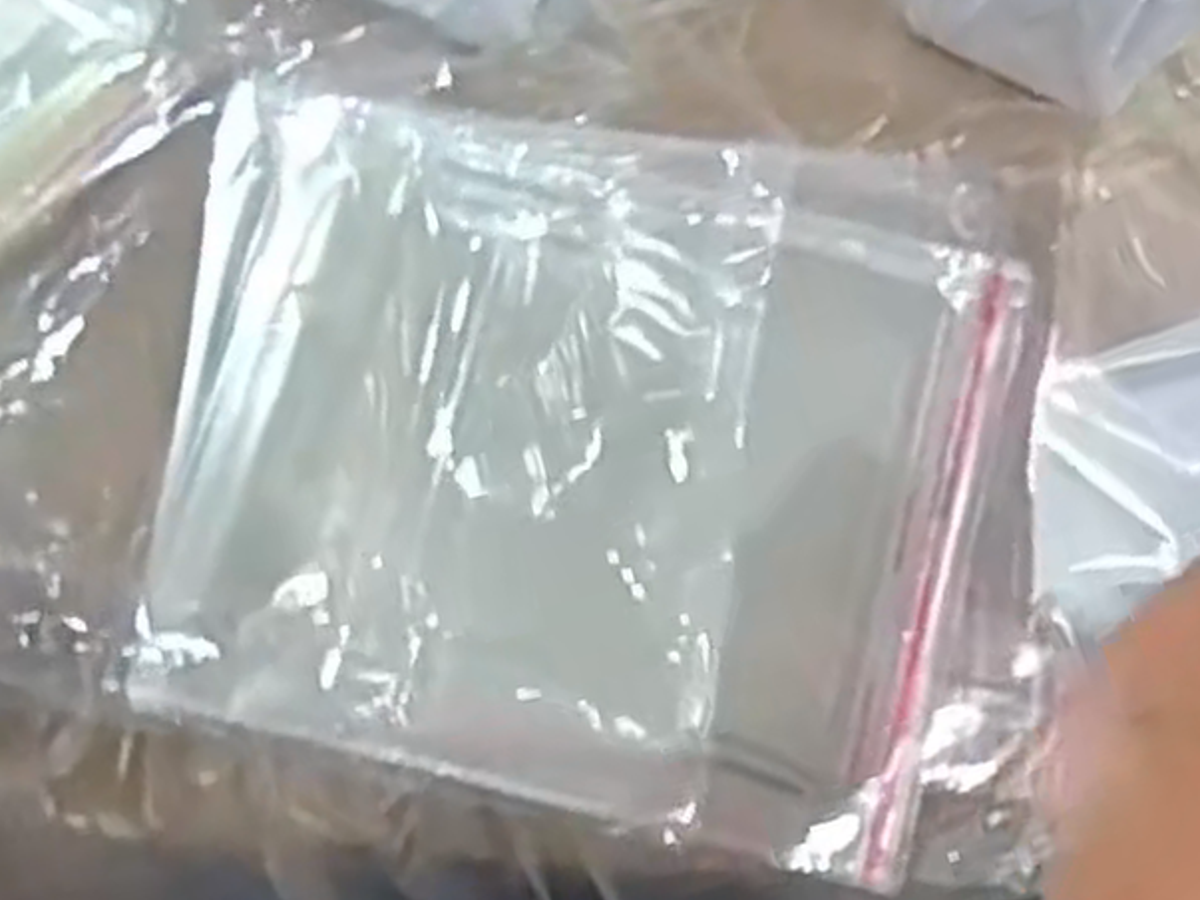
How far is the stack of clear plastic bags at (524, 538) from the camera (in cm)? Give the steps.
Opposite edges: (175, 412), (971, 538)
Physical span ~ 25.5 cm
Span in pixels = sqrt((971 - 175)**2 + (538 - 412)**2) = 806 px
Focal length ~ 1560 px
Distance = focal length * physical span / span in pixels = 1560 * 25.5 / 806 = 49.4 cm
